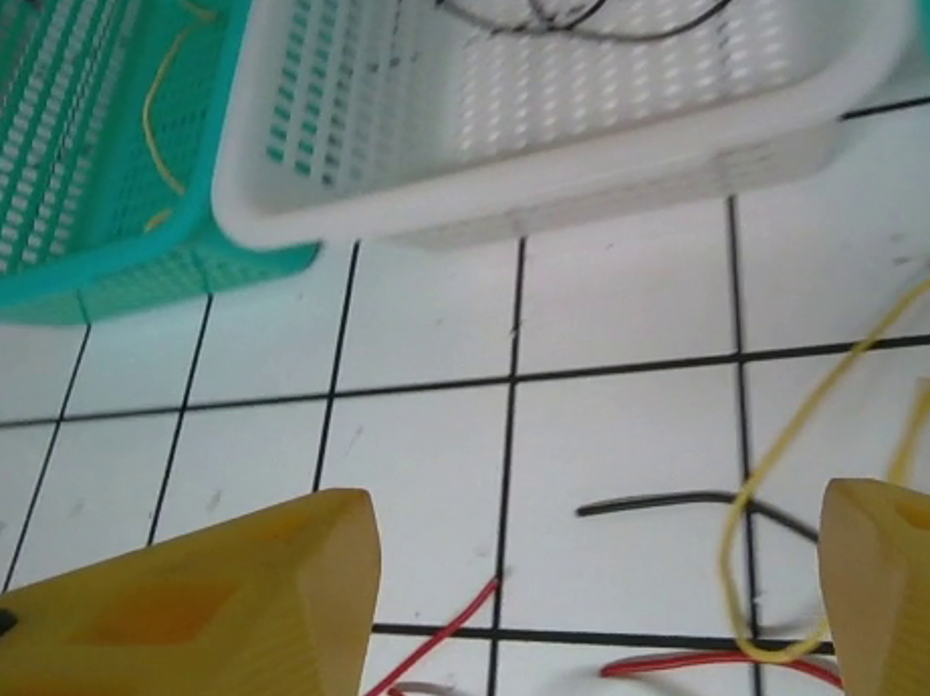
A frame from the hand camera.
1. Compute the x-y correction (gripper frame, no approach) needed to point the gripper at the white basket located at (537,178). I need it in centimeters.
Shift 1.5 cm left and 2.4 cm down.
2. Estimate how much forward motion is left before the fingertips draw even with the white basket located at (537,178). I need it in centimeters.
Roughly 16.6 cm.
